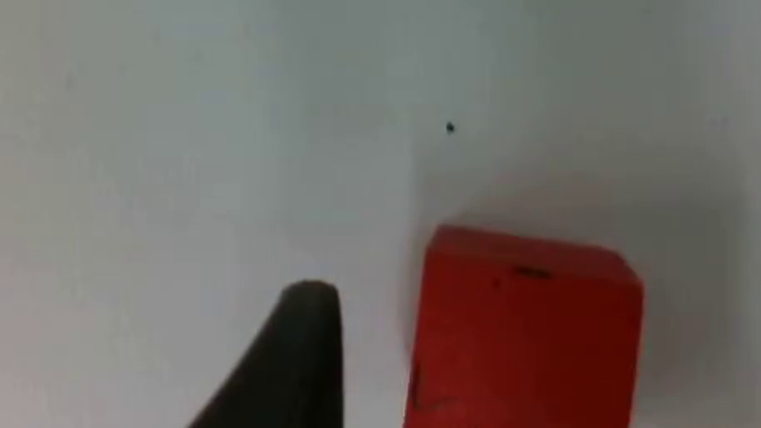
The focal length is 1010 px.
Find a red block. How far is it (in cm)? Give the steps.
Position in the image: (528, 325)
Edge pixels: (416, 336), (634, 362)
Apparent span = √((634 − 416)² + (362 − 336)²) = 220 px
True span ≈ 4.9 cm
Depth = focal length × true span ÷ apparent span = 1010 × 4.9 ÷ 220 = 22.5 cm
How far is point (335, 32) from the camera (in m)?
0.281
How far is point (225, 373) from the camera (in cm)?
28.3
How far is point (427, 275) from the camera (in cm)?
23.5
